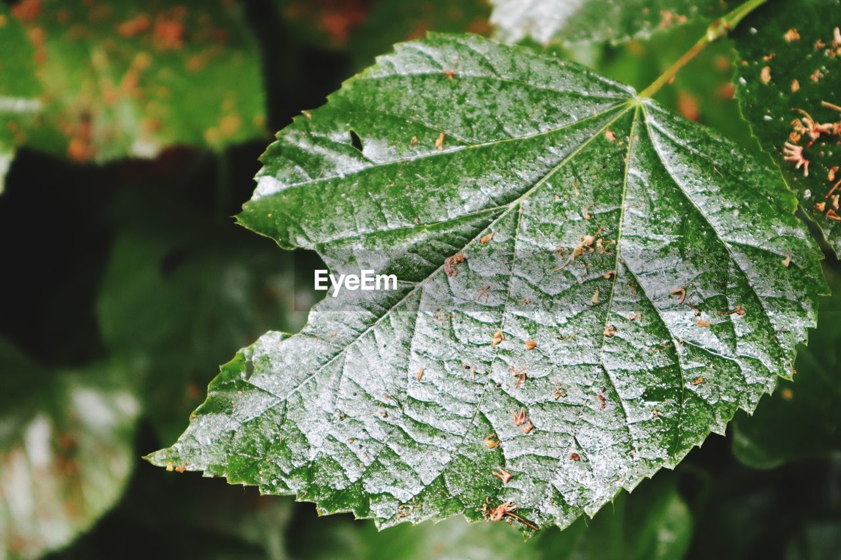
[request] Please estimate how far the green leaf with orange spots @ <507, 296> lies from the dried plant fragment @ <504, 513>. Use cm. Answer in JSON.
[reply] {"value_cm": 3.6}
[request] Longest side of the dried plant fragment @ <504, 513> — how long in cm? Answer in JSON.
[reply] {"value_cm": 1.1}
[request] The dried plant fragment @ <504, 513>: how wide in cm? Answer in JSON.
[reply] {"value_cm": 0.3}
